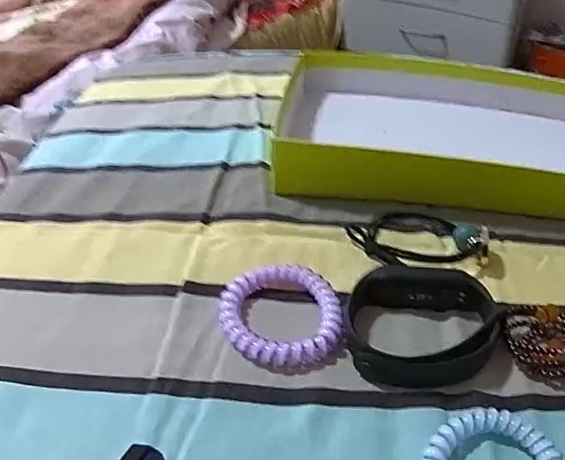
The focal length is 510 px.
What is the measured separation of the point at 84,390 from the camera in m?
0.185

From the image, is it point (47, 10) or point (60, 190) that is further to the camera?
point (47, 10)

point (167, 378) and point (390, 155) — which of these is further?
point (390, 155)

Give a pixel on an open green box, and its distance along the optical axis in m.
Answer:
(488, 184), 0.255 m

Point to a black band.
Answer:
[422,334]

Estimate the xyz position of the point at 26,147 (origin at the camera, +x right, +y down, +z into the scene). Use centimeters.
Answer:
(-28.9, -9.9, 52.0)

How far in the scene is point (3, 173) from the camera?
496 millimetres

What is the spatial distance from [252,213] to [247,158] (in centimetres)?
5.8

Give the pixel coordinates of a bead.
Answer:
(422,240)

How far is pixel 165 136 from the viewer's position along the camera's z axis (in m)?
0.342

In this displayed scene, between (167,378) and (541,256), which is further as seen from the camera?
(541,256)

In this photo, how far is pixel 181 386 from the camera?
0.185 metres

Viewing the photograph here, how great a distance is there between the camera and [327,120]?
349mm

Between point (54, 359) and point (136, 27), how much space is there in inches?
26.86

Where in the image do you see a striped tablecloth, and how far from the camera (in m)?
(180, 422), 0.173 m

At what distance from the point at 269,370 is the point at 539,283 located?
0.136 metres

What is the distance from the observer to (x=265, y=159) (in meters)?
0.309

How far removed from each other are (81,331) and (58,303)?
24 millimetres

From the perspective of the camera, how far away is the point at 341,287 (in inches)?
8.85

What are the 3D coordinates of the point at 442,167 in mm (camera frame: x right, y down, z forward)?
(81, -33, 253)

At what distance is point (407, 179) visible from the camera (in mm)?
262

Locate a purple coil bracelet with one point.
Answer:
(280, 315)
